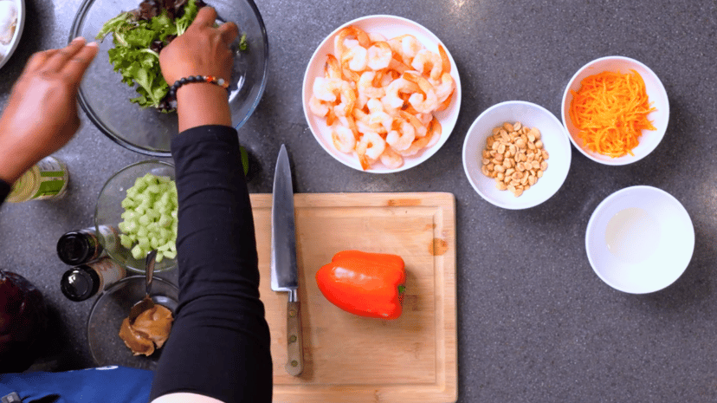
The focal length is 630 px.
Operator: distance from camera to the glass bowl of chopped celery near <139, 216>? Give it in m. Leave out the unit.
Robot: 0.826
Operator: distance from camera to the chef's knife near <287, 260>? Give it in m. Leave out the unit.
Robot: 0.872
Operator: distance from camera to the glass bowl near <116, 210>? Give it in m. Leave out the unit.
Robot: 0.864
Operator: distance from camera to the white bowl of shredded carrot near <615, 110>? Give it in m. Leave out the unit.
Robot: 0.854
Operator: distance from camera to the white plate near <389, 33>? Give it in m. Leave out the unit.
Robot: 0.890
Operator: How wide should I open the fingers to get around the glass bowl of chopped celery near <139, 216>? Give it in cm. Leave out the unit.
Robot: 14.7
